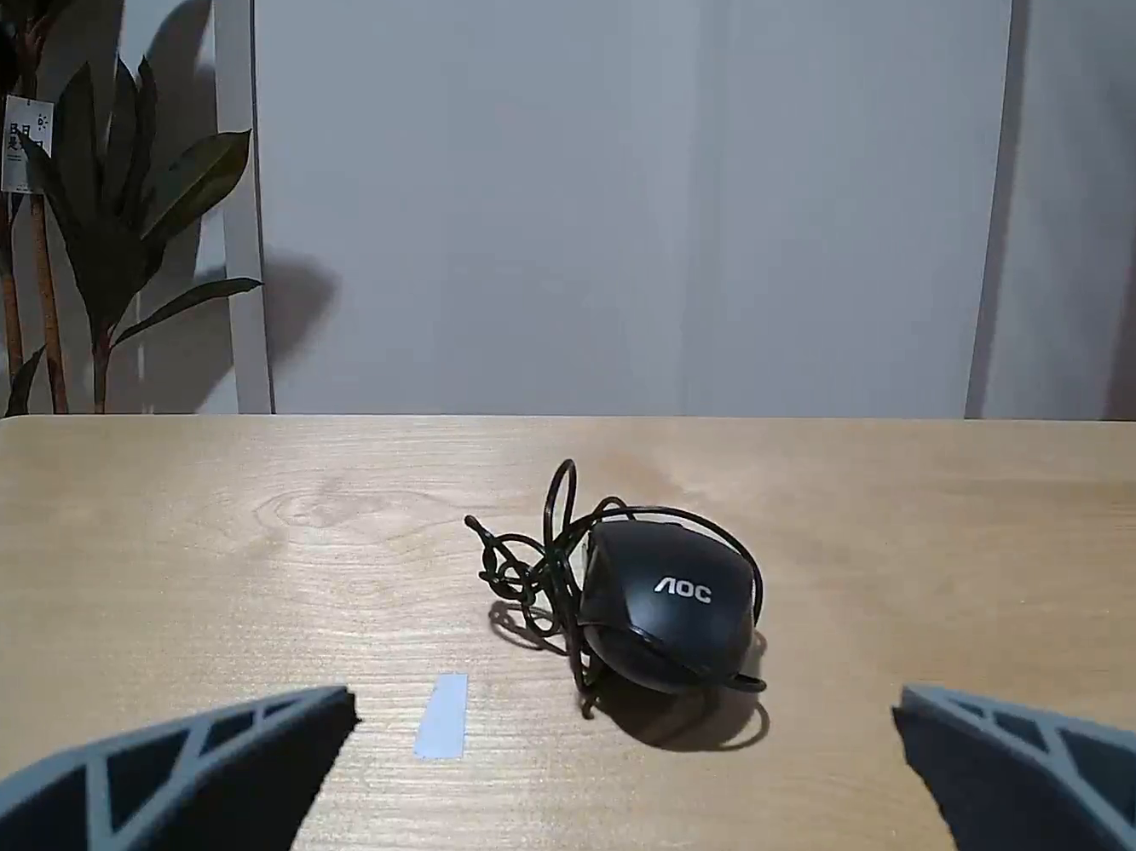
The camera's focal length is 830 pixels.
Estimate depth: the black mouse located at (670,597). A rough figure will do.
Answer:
9 inches from the camera.
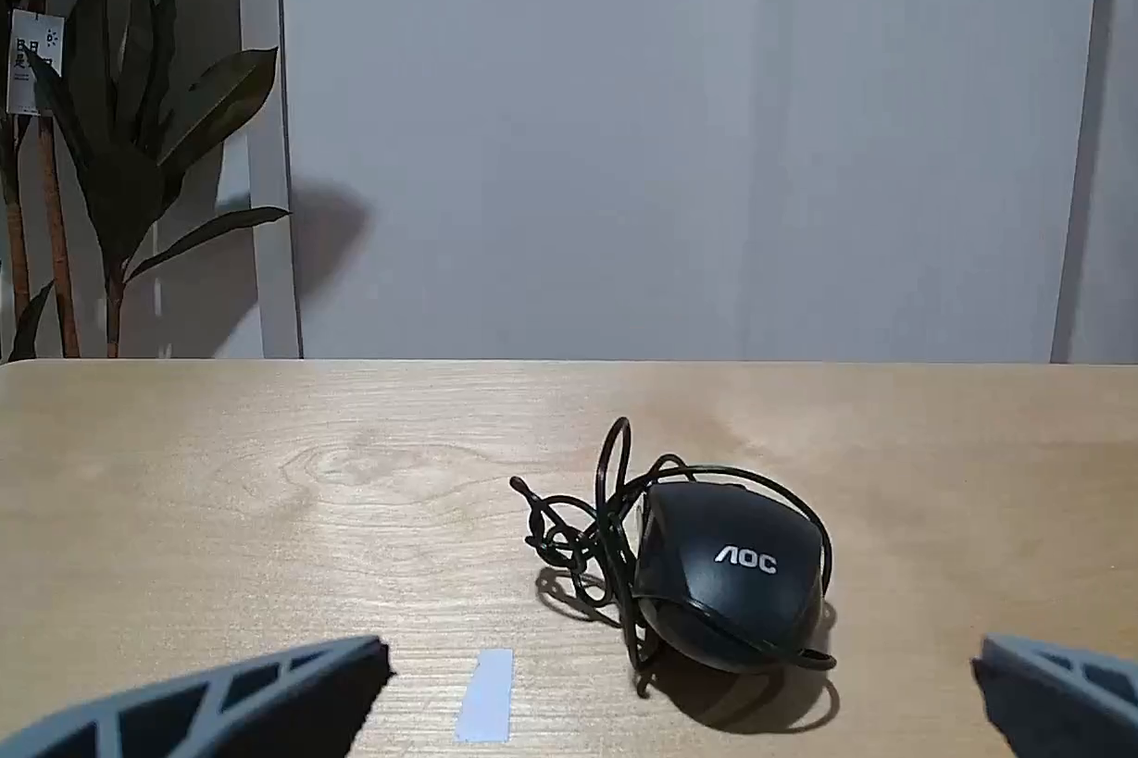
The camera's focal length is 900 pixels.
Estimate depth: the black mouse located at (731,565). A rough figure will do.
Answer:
10 inches from the camera.
